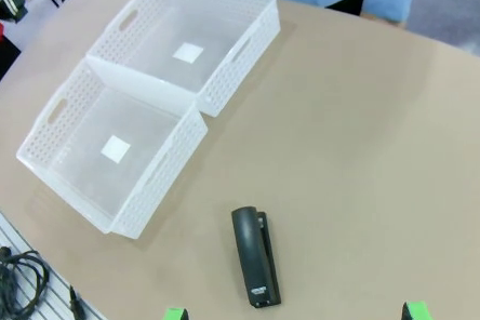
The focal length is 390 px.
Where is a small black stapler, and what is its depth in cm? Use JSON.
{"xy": [254, 255], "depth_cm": 44.0}
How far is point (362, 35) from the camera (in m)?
0.57
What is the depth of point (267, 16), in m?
0.55
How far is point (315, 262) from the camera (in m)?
0.47
